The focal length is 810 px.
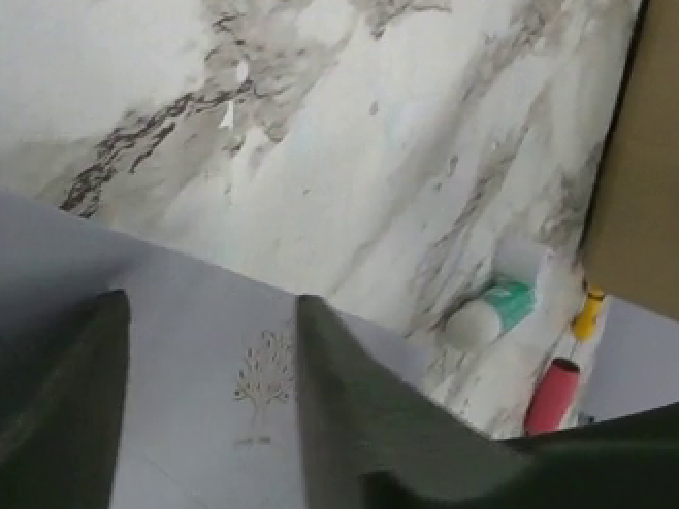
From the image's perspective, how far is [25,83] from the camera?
0.115 meters

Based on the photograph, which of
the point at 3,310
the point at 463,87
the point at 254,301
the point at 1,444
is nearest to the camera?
the point at 1,444

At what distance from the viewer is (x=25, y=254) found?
0.412ft

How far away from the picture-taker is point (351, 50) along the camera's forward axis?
199 millimetres

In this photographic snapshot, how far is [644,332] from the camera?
809 mm

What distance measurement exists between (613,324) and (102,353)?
0.761 meters

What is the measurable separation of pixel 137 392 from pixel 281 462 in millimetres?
83

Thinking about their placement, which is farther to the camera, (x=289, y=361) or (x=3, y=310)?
(x=289, y=361)

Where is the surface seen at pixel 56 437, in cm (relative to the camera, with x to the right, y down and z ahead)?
(-3.3, 2.1, 9.1)

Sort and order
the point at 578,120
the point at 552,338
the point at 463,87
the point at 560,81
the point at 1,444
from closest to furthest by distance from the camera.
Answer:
the point at 1,444, the point at 463,87, the point at 560,81, the point at 578,120, the point at 552,338

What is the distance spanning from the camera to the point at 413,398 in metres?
0.098

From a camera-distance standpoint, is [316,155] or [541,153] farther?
[541,153]

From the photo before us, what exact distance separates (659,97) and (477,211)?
0.210m

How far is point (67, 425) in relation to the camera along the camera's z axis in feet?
0.318

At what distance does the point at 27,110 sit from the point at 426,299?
21.4 cm

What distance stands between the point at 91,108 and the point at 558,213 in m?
0.368

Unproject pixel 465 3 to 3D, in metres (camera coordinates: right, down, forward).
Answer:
(0.038, -0.078, 0.251)

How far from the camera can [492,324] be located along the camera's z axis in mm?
343

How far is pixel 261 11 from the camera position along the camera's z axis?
0.161 m

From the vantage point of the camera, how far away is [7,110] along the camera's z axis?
11.4 centimetres

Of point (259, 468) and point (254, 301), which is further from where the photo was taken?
point (259, 468)

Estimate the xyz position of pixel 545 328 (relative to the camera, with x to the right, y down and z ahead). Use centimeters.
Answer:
(13.0, 4.7, 53.8)

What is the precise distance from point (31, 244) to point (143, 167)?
0.091ft
